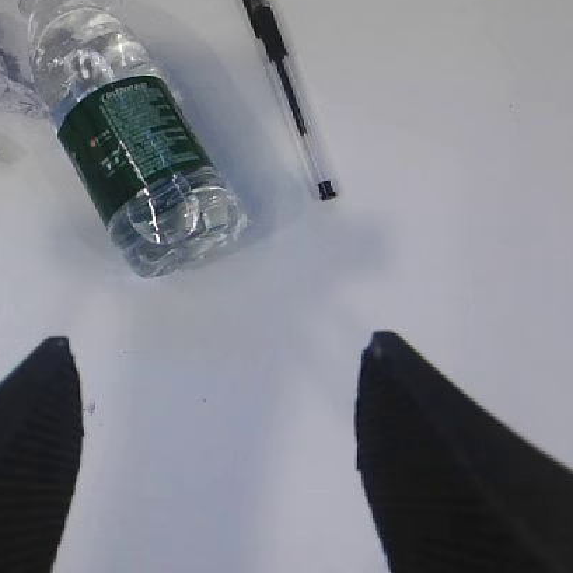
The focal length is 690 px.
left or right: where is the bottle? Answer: Left.
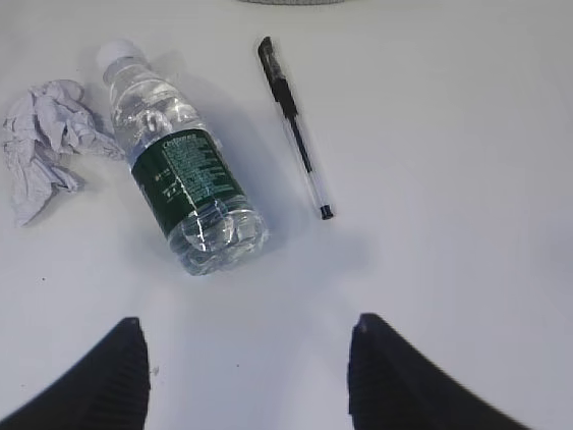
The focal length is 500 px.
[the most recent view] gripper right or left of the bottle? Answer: Right.
